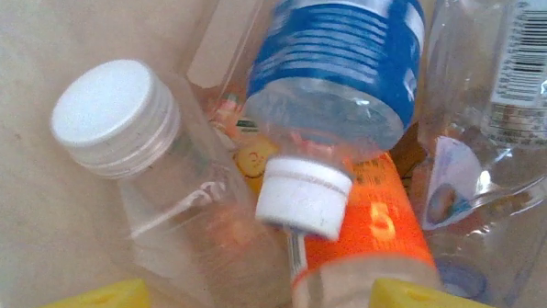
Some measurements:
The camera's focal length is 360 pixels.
If the robot must leave behind whichever item appears nearer the bottom of the photo, which of the wide white cap at (139, 164) or the orange-labelled bottle at (368, 237) does it take?
The wide white cap
With the camera held level facing south, which way from centre lies the orange-labelled bottle at (368, 237), east or west?
West
Hauling the wide white cap at (139, 164) over to the orange-labelled bottle at (368, 237), which side of the wide white cap at (139, 164) is the trailing side, left or right?
Left
